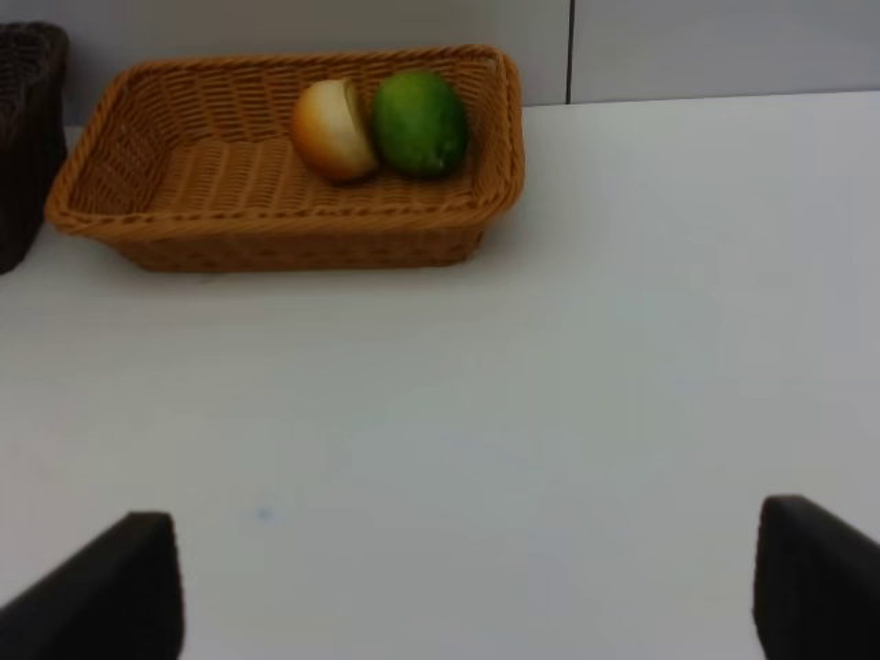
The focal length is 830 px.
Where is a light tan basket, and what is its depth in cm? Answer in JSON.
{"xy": [208, 193], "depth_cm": 56.9}
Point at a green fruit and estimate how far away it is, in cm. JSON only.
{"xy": [420, 121], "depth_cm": 52.2}
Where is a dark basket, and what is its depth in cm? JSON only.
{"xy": [21, 139], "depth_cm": 50.4}
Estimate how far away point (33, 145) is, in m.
0.526
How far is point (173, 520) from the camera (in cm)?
40.3
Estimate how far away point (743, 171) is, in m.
0.556
